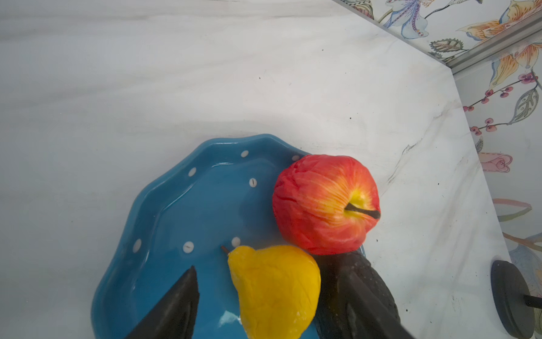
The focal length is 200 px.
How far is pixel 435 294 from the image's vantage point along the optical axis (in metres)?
0.274

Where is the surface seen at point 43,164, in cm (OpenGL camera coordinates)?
(-13.2, 0.3, -11.7)

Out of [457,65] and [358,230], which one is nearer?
[358,230]

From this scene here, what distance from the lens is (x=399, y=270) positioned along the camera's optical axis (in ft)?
0.821

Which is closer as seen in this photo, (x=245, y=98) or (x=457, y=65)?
(x=245, y=98)

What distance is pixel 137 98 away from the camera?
14.8 centimetres

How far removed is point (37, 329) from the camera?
4.10 inches

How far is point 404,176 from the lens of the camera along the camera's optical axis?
30.0 centimetres

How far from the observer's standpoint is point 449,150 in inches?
15.64

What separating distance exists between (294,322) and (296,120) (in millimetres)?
168

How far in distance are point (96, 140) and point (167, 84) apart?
0.205ft

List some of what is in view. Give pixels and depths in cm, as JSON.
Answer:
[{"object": "blue polka-dot fruit bowl", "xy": [169, 213], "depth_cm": 13.2}, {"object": "red-yellow apple", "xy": [321, 204], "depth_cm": 11.7}, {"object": "small yellow fruit", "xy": [274, 295], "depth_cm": 10.8}]

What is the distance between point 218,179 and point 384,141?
9.89 inches

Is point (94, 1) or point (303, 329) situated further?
point (94, 1)

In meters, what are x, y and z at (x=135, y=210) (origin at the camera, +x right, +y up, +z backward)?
(-0.075, -0.021, -0.113)

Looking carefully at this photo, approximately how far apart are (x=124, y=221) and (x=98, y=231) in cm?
1.3

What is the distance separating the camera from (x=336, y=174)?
122mm

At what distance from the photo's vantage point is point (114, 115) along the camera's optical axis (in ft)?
0.457
